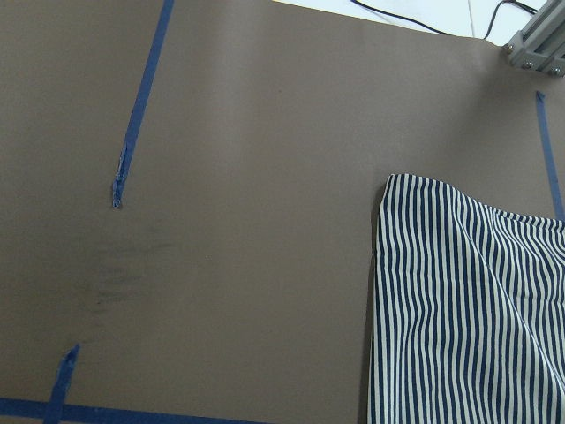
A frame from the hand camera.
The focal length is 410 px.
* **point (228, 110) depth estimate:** 37.3 cm
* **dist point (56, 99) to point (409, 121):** 32.1 cm
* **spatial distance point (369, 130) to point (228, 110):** 13.4 cm
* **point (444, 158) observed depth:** 39.2 cm
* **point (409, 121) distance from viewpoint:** 40.2 cm
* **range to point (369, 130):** 39.0 cm
